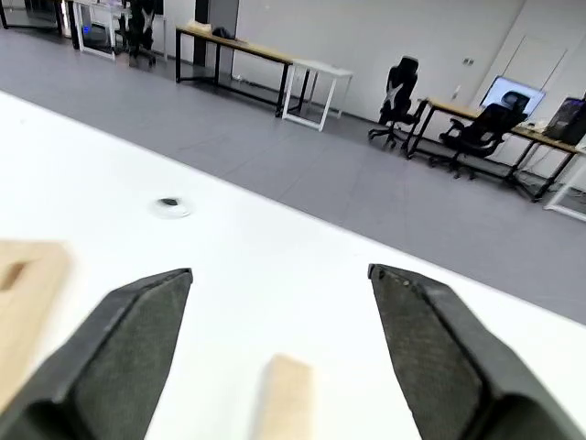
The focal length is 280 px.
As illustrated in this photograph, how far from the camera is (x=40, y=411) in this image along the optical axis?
0.046m

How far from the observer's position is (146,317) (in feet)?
0.232

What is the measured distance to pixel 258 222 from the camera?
39.3 cm

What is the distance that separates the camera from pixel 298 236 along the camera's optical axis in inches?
15.22

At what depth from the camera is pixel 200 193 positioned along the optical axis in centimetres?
41.9

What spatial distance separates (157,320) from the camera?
0.251ft

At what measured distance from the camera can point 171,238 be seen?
0.335 m

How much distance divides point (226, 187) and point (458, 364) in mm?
429

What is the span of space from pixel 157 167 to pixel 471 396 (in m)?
0.496

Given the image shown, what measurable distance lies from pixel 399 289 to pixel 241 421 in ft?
0.543

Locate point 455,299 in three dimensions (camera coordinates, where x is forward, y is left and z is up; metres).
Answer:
(0.068, -0.041, -0.013)

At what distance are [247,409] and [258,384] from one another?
1.9 cm

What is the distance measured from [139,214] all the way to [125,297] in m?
0.330

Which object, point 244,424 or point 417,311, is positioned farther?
point 244,424

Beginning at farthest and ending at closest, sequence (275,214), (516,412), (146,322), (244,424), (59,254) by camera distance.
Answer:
1. (275,214)
2. (59,254)
3. (244,424)
4. (146,322)
5. (516,412)

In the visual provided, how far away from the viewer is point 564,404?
0.254m

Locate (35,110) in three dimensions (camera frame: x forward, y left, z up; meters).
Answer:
(0.526, 0.483, 0.258)

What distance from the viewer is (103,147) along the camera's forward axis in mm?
470

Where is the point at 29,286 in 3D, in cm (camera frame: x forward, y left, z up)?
(24.2, 22.6, -3.6)

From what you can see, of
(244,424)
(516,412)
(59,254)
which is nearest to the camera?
(516,412)

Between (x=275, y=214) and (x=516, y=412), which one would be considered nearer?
(x=516, y=412)

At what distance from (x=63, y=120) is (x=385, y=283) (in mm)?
667
